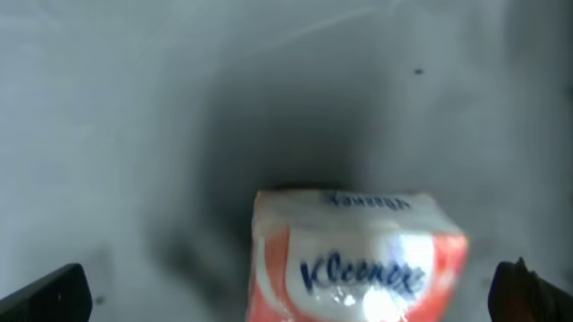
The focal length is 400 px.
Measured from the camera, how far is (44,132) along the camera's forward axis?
0.101 metres

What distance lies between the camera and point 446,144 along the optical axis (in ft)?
0.384

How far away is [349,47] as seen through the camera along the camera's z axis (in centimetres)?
10.3

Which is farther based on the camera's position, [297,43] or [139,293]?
[139,293]

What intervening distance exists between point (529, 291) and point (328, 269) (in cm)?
4.1

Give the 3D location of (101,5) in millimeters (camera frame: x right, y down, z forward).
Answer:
(-43, -36, 92)

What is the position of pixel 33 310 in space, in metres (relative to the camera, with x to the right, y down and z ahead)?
(-0.048, 0.028, 0.077)

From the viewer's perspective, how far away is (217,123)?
106mm

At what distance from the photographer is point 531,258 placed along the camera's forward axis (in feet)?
0.437

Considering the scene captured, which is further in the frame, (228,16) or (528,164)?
(528,164)

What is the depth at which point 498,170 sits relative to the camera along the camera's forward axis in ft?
0.401

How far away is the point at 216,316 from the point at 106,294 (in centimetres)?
3.4

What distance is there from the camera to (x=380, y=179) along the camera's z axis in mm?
118

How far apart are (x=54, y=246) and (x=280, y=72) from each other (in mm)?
79

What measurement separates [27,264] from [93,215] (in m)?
0.025

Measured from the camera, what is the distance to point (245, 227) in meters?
0.118

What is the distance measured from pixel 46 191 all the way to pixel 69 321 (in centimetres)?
3.6

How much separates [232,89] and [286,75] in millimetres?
15

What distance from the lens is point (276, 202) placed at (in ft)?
0.339

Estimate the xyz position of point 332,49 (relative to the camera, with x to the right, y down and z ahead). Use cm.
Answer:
(1.2, -2.9, 10.3)

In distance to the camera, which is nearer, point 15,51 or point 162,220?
point 15,51
